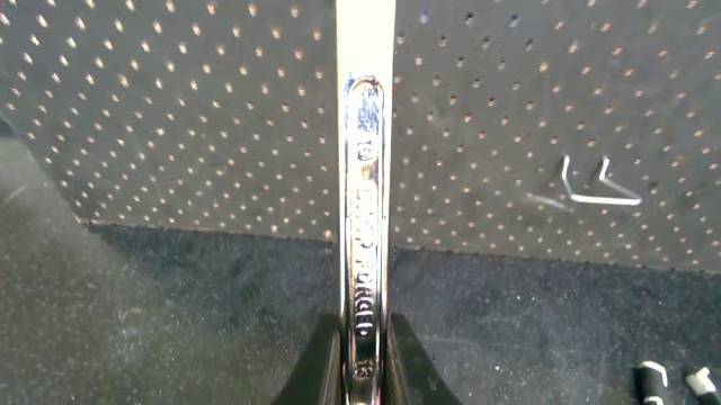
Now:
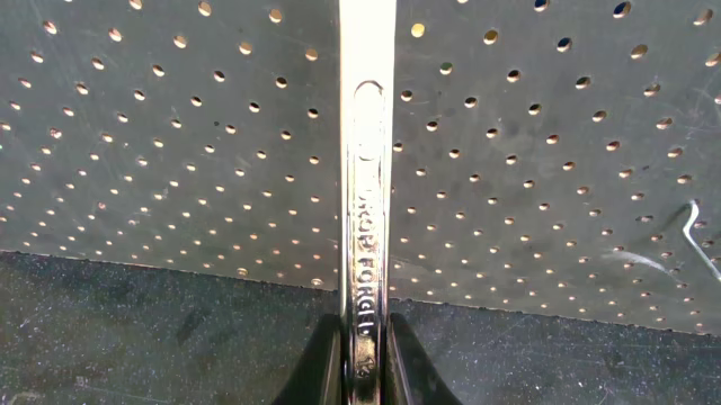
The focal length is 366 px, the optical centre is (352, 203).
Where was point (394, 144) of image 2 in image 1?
hidden
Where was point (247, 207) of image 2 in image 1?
[279, 177]
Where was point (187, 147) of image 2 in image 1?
[242, 136]
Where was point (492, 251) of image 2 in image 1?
[447, 201]
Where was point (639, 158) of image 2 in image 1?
[523, 127]
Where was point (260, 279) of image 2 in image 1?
[287, 235]
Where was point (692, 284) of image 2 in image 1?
[588, 219]
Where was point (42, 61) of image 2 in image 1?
[160, 85]
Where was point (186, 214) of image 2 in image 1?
[237, 185]
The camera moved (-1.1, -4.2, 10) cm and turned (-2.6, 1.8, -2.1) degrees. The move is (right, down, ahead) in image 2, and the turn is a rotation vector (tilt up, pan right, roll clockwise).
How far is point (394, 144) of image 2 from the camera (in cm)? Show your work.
Match in image 1: hidden, so can't triangulate
Depth by eye ≈ 16.8 cm
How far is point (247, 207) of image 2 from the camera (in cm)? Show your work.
Match in image 1: (279, 177)
Lens distortion: small
Corrected for the turn = (279, 177) rotated by (2.6, -1.8, 2.1) degrees = (268, 157)
Disparity in y = 157 - 207 = -50 px
Pixels from centre = 157 - 203 = -46 px
Depth = (focal length * move down - pixels from centre * move ahead) / disparity = (366 * (-4.2) - (-46) * 10) / (-50) = (-1537.2 - (-460)) / (-50) = -1077.2 / (-50) = 21.5 cm
